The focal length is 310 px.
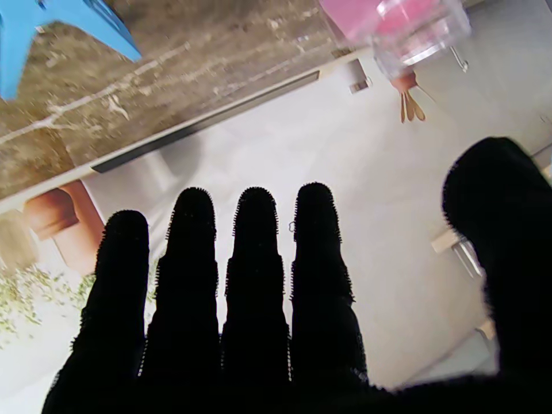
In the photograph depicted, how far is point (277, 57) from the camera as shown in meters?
0.438

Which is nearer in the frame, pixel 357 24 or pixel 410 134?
pixel 357 24

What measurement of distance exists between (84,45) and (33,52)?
0.035 metres

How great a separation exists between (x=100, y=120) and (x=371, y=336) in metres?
0.614

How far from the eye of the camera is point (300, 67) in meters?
0.530

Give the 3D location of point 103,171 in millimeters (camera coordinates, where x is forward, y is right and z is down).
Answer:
(541, -310, -65)

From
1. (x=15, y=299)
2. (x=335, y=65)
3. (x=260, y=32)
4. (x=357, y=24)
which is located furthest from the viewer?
(x=335, y=65)

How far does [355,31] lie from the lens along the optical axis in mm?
178

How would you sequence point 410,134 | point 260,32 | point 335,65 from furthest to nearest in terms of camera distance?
point 410,134
point 335,65
point 260,32

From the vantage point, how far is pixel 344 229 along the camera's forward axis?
67.0 centimetres

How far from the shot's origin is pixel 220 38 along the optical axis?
0.317 metres

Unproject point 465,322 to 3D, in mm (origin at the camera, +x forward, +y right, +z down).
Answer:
(702, 405, 249)

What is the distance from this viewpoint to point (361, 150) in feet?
2.314

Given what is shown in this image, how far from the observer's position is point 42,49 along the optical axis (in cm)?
21.1

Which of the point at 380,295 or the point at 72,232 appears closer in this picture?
the point at 72,232

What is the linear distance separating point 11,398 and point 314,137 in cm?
72.0

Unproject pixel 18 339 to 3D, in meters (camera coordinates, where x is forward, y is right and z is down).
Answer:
(0.487, -0.426, 0.220)

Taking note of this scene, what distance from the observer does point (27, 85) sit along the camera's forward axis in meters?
0.238

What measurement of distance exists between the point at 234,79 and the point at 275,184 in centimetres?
25.3

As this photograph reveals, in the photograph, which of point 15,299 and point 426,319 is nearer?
point 15,299

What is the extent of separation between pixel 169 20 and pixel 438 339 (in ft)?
2.445

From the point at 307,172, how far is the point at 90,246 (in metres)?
0.439

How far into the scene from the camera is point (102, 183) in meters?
0.545
